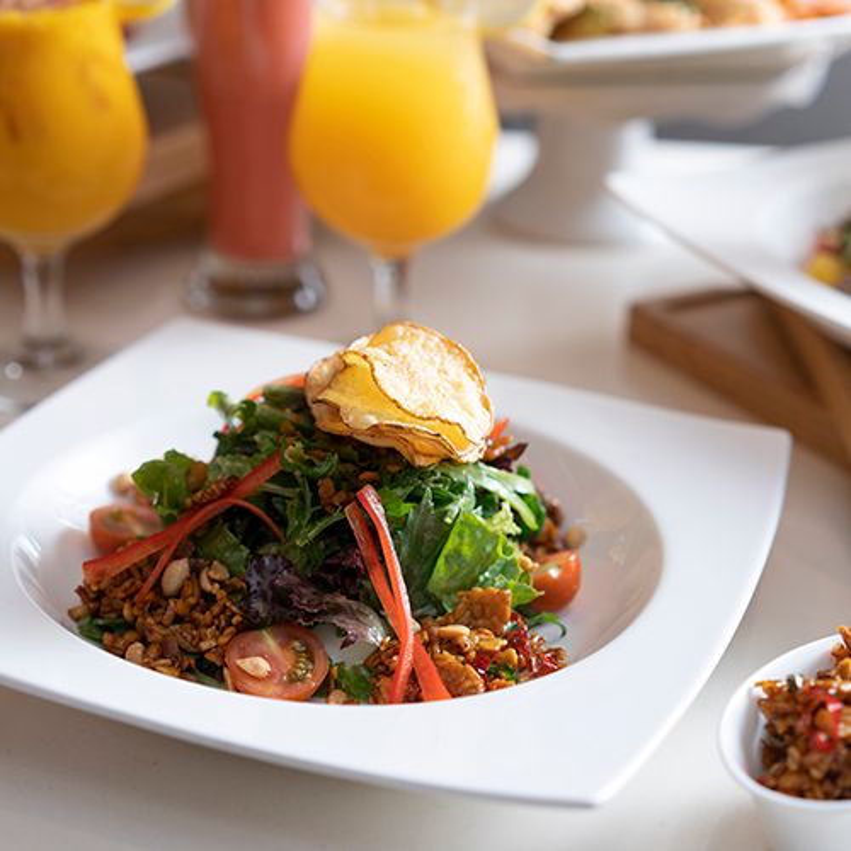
the sliced cherry tomato at <278, 662> range from camera:
0.696 metres
the point at <589, 455> to the point at <521, 416> dist:
0.034 metres
the fried chip garnish at <404, 395> z distance from camera:
0.715 metres
closer: the red carrot strip at <399, 593> or the point at <521, 416>:
the red carrot strip at <399, 593>
the point at <589, 455> distance from lens:
0.813 metres
the point at <778, 586> depth:
0.795 metres
the point at <402, 421> observed depth:
0.711 metres
